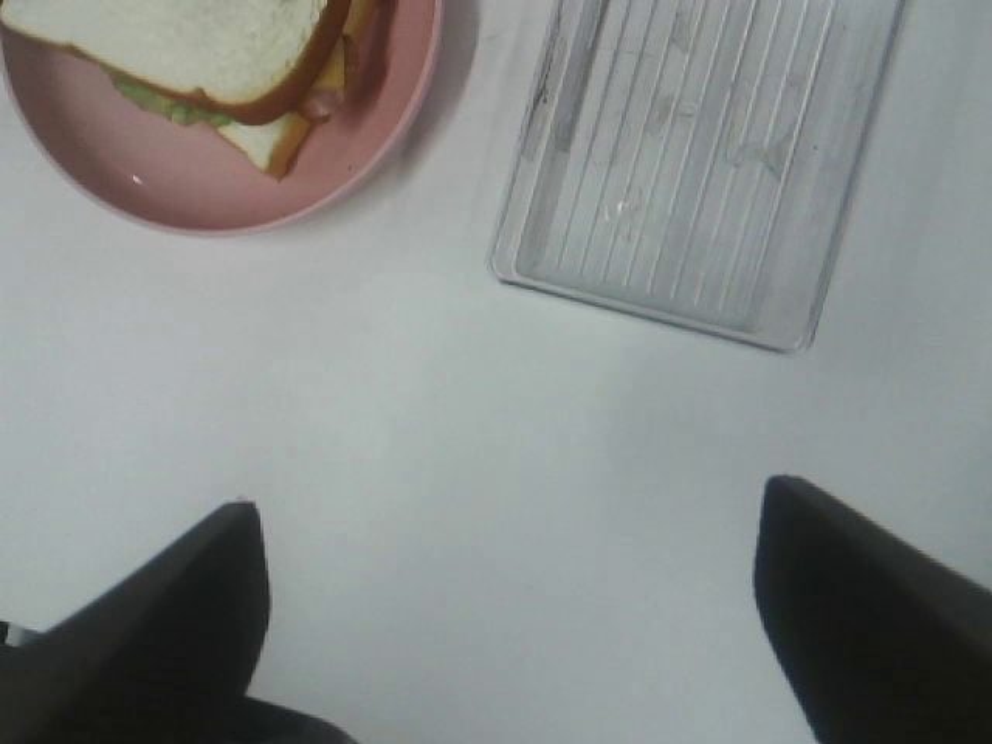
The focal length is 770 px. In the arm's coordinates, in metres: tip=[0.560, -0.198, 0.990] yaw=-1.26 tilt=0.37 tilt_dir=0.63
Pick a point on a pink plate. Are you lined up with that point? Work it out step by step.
Pink plate: at (174, 177)
Going straight down, the gripper lands at: (546, 407)
Error right in the image ≈ -0.173 m
Error up in the image ≈ 0.106 m
Image right, in the arm's axes = (cos(yaw), sin(yaw)) = (cos(-1.26), sin(-1.26)) = (0.306, -0.952)
Image up, in the arm's axes = (-sin(yaw), cos(yaw)) = (0.952, 0.306)
Move = error right × image right + error up × image up = -0.173 × (0.306, -0.952) + 0.106 × (0.952, 0.306) = (0.048, 0.197) m
New position = tip + move = (0.560, -0.198) + (0.048, 0.197) = (0.608, -0.001) m
Distance to move = √(0.048² + 0.197²) = 0.203 m
Lined up (within 0.02 m)? 0.203 ≥ 0.02, so no
